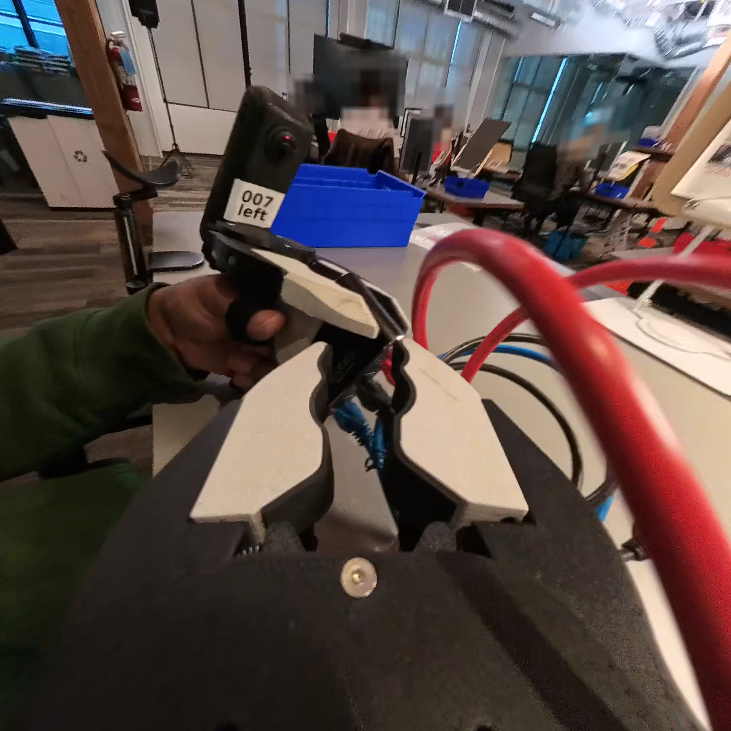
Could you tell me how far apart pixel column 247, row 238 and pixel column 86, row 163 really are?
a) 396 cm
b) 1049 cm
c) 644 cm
a
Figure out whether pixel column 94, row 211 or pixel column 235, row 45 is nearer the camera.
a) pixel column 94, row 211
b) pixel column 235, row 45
a
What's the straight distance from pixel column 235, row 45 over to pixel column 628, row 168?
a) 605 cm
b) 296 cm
a
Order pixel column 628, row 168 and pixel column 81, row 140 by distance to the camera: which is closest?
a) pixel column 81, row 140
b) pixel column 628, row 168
a
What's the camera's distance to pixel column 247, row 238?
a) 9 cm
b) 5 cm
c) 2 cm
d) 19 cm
d
